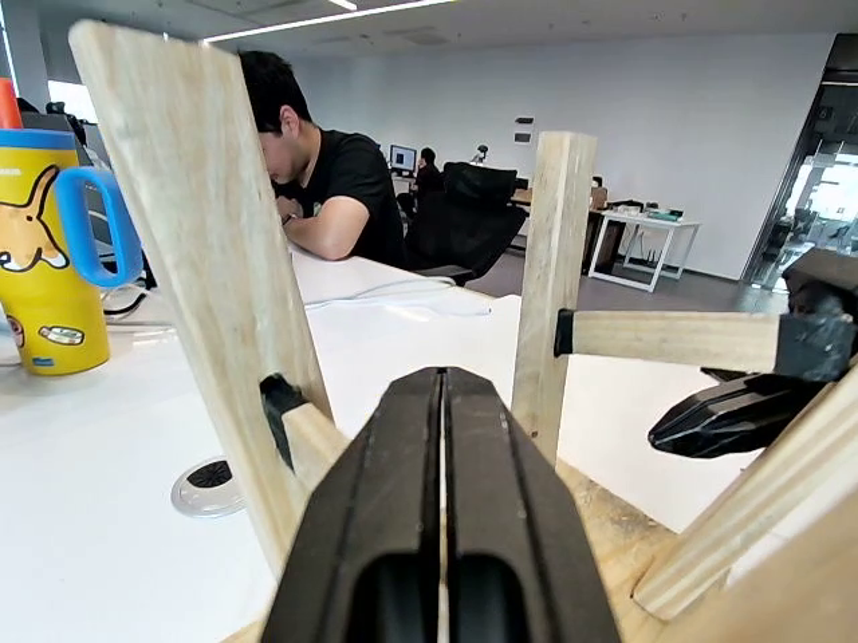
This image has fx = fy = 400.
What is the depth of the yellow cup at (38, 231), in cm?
33.0
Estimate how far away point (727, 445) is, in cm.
19.1
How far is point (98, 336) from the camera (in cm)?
39.2
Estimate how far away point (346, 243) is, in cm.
89.1
